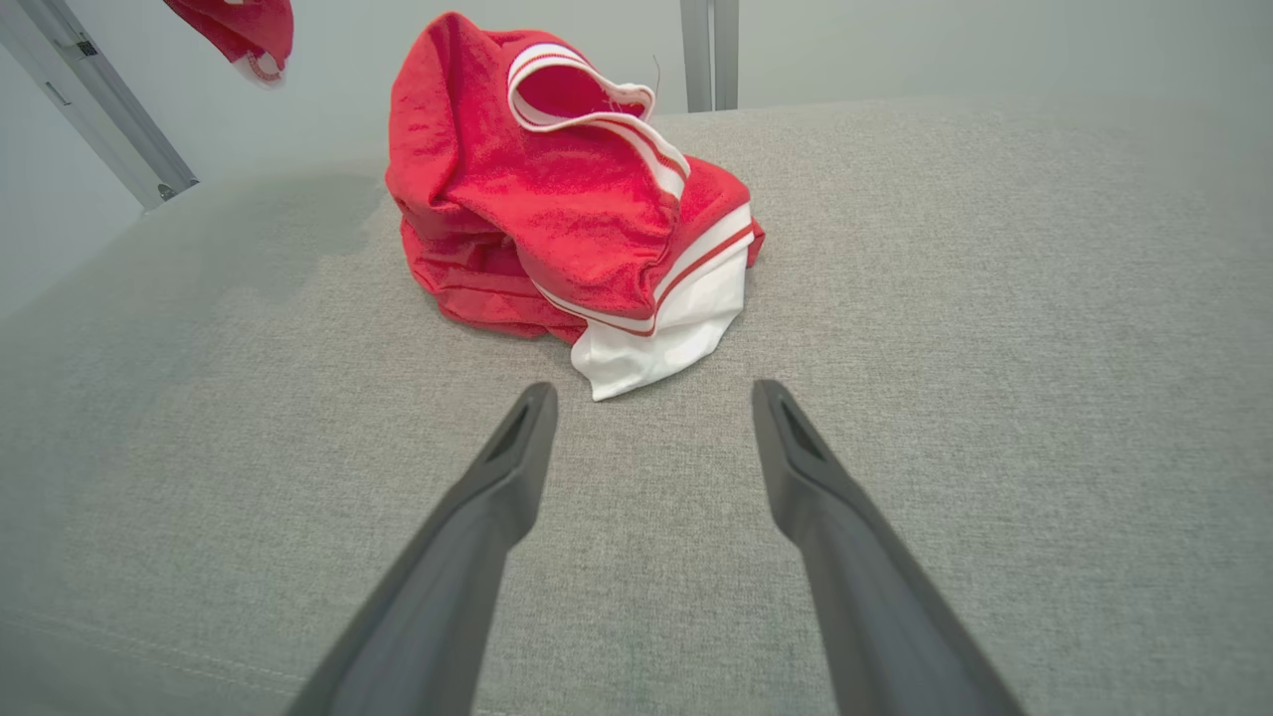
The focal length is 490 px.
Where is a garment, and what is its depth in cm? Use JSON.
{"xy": [581, 232], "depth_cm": 19.9}
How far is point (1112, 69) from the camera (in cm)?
60.7
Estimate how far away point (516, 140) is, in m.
0.21
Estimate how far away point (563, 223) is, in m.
0.20
